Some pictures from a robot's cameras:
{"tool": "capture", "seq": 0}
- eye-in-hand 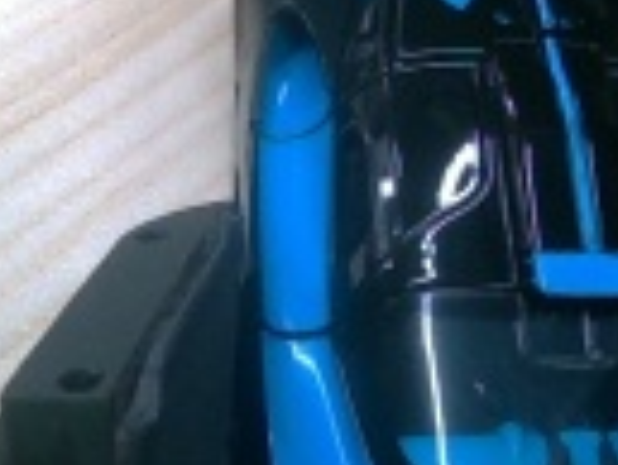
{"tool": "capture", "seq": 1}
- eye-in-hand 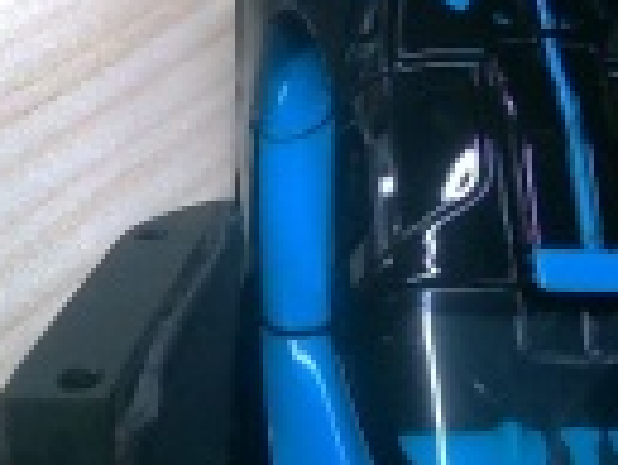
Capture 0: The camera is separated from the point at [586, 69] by 97 mm.
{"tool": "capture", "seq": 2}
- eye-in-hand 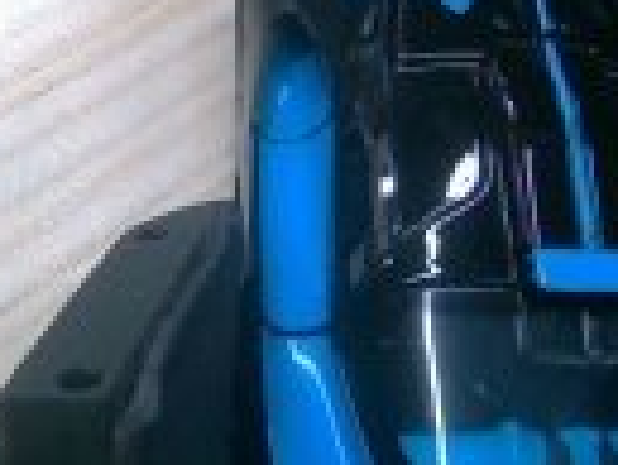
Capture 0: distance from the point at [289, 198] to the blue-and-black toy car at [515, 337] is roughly 24 mm
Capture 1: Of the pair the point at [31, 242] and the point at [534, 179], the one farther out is the point at [31, 242].
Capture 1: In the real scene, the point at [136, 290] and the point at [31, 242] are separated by 58 mm, point to point.
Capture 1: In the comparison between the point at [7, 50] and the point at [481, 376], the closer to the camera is the point at [481, 376].
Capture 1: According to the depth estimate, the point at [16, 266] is 132 mm from the camera.
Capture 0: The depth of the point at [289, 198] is 94 mm.
